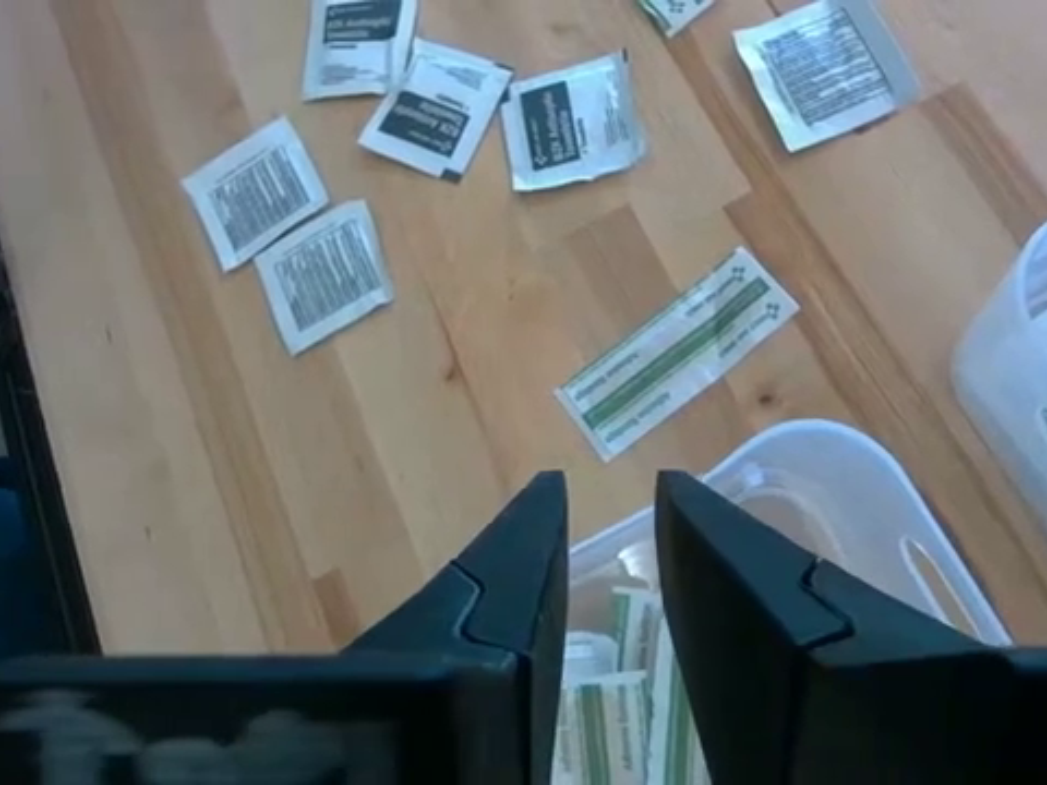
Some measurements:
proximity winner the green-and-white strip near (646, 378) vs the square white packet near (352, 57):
green-and-white strip
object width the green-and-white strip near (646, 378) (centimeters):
3.3
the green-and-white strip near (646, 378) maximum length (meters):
0.090
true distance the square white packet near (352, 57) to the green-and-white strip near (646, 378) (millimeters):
200
